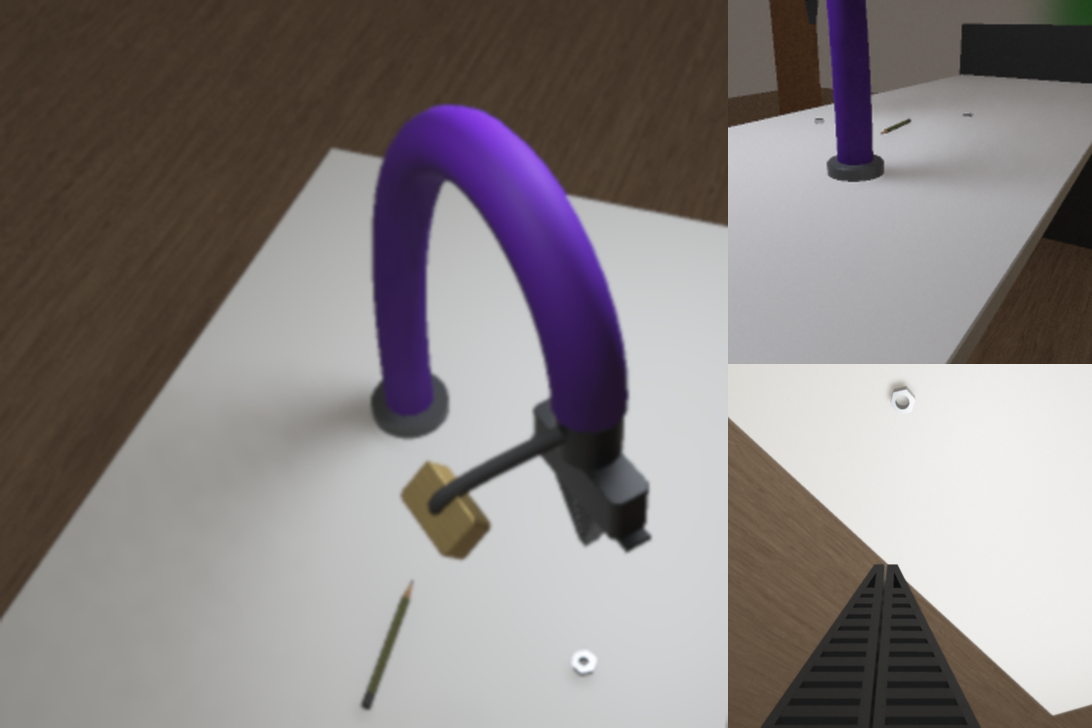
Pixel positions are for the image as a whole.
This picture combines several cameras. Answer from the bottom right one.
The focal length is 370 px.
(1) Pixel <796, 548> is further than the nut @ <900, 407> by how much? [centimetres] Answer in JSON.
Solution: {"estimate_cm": 110.5}
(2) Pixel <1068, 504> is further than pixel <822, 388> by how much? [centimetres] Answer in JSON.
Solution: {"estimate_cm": 7.2}
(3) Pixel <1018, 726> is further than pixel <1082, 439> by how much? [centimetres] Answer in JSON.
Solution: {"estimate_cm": 205.2}
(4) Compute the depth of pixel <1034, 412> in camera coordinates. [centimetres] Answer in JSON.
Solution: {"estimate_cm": 32.8}
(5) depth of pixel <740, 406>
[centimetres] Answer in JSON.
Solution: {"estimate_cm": 33.0}
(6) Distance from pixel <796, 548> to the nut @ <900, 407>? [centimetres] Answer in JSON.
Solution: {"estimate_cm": 119.3}
